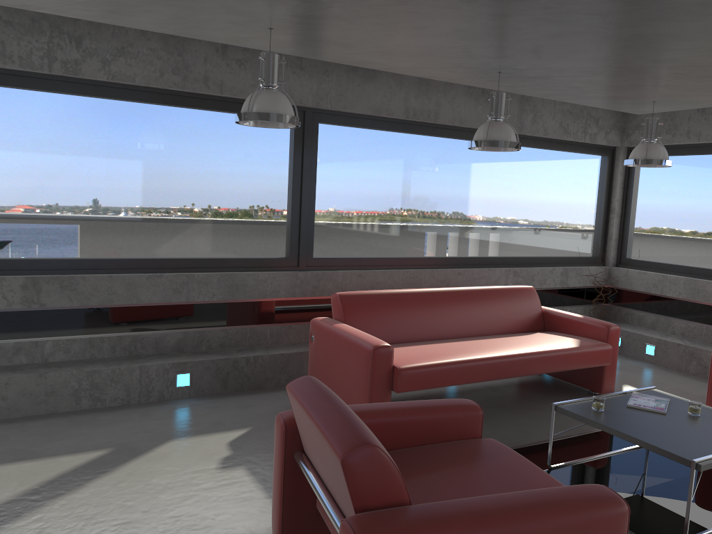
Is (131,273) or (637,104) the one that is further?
(637,104)

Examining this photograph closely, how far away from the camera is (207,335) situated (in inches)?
209

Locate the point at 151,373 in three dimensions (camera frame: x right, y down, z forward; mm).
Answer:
(-1595, 831, 4803)

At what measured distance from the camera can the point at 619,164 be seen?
7.64 metres

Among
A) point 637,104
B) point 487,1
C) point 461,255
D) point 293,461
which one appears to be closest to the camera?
point 293,461

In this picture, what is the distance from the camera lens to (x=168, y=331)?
5.15 meters

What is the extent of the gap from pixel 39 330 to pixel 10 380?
0.47 m

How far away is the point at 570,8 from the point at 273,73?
1.67 meters

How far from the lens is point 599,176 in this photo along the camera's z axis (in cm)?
769

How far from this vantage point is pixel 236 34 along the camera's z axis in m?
3.84

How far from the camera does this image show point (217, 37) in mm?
3949

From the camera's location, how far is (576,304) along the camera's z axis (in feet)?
24.8

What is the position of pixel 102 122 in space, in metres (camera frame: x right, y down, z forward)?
(-1.99, -1.13, 4.84)

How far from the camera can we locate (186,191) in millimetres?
5230

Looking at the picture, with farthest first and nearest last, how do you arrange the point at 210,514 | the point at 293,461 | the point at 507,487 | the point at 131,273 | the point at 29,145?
the point at 131,273 > the point at 29,145 > the point at 210,514 > the point at 293,461 > the point at 507,487

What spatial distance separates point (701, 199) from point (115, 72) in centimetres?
618

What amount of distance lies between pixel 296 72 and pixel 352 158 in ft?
3.23

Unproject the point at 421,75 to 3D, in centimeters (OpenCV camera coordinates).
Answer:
(51, -149, 481)

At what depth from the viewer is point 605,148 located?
7.60 meters

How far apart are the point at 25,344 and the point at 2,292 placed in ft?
1.40

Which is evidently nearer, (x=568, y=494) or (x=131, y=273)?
(x=568, y=494)

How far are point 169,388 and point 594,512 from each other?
11.8ft

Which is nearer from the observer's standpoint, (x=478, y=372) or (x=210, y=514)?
(x=210, y=514)
